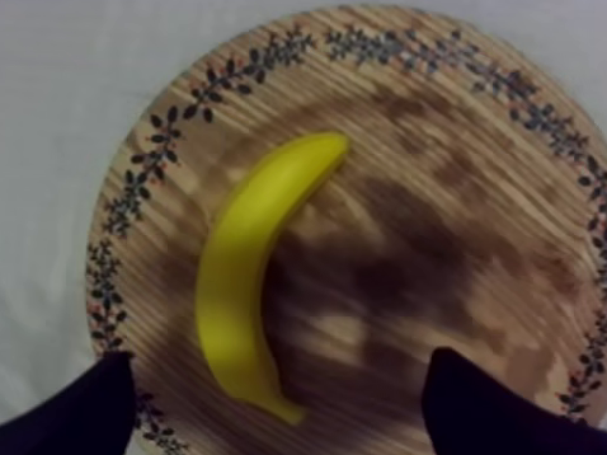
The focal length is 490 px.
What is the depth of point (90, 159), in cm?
31.8
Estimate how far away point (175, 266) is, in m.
0.30
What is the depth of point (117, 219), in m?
0.31
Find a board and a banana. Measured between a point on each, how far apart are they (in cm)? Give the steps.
Board: at (451, 209), depth ≈ 26.3 cm
Banana: at (248, 277), depth ≈ 27.0 cm
Offset across the image ≈ 12.0 cm
Depth offset = 27.0 - 26.3 = 0.7 cm
Distance = √(offset across the image² + depth offset²) = √(12.0² + 0.7²) = 12.0 cm
